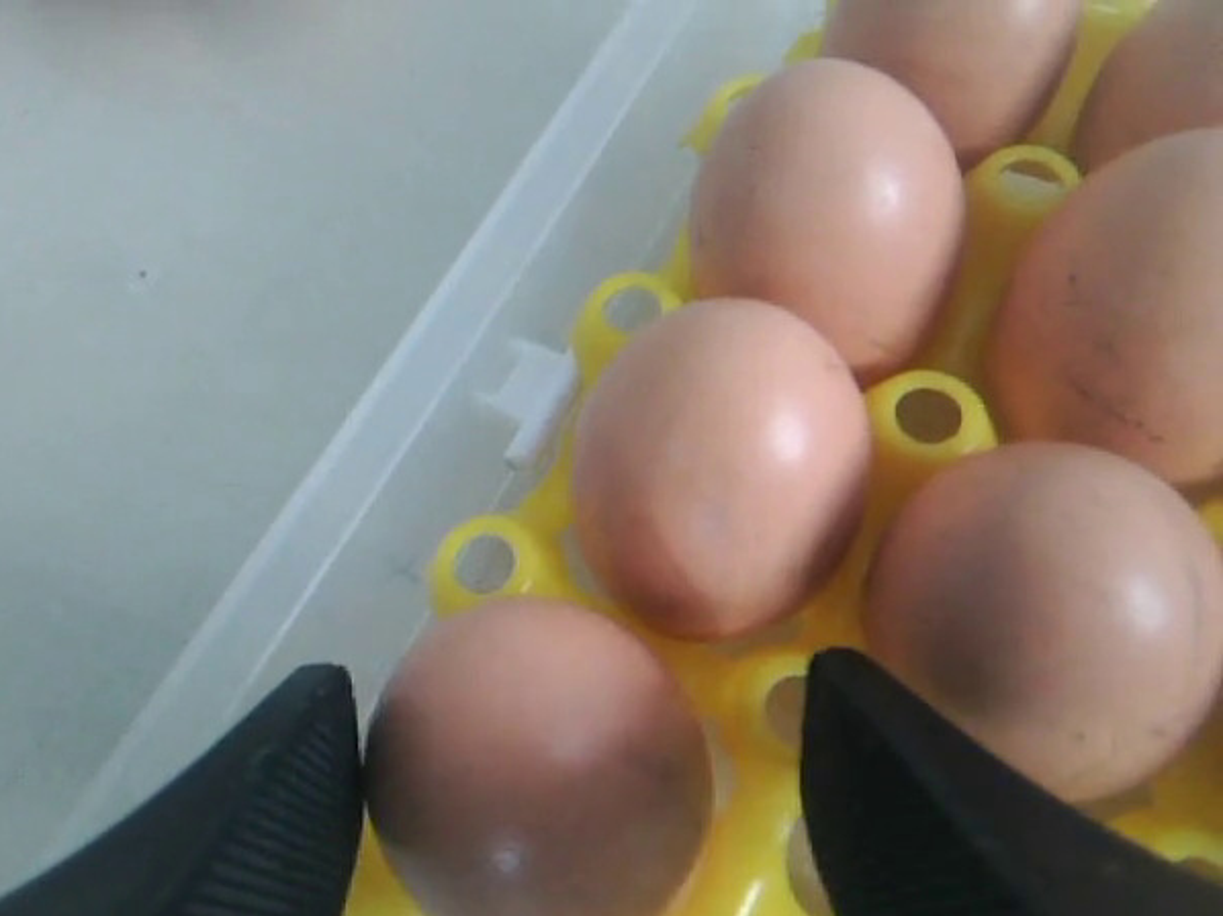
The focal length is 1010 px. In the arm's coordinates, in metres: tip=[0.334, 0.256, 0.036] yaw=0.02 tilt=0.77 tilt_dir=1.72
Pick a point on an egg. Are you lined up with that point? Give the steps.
Egg: pixel (538, 775)
Going straight down, the gripper lands at: (578, 734)
Offset right in the picture ~ -0.003 m
Offset up in the picture ~ -0.006 m
Picture right, in the arm's axes = (cos(yaw), sin(yaw)) = (cos(0.02), sin(0.02)) = (1.000, 0.020)
Picture up, in the arm's axes = (-sin(yaw), cos(yaw)) = (-0.020, 1.000)
Move = offset right * picture right + offset up * picture up = -0.003 * (1.000, 0.020) + (-0.006) * (-0.020, 1.000) = (-0.003, -0.006) m
Target = tip + move = (0.334, 0.256) + (-0.003, -0.006) = (0.331, 0.250) m
Length of the move = sqrt((-0.003)**2 + (-0.006)**2) = 0.007 m
Lined up (within 0.02 m)? 0.007 < 0.02, so yes
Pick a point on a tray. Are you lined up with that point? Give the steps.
Tray: pixel (477, 563)
Going straight down, the gripper lands at: (578, 734)
Offset right in the picture ~ -0.017 m
Offset up in the picture ~ 0.029 m
Picture right, in the arm's axes = (cos(yaw), sin(yaw)) = (cos(0.02), sin(0.02)) = (1.000, 0.020)
Picture up, in the arm's axes = (-sin(yaw), cos(yaw)) = (-0.020, 1.000)
Move = offset right * picture right + offset up * picture up = -0.017 * (1.000, 0.020) + 0.029 * (-0.020, 1.000) = (-0.018, 0.029) m
Target = tip + move = (0.334, 0.256) + (-0.018, 0.029) = (0.316, 0.285) m
Length of the move = sqrt((-0.018)**2 + 0.029**2) = 0.034 m
Lined up (within 0.02 m)? 0.034 >= 0.02, so no
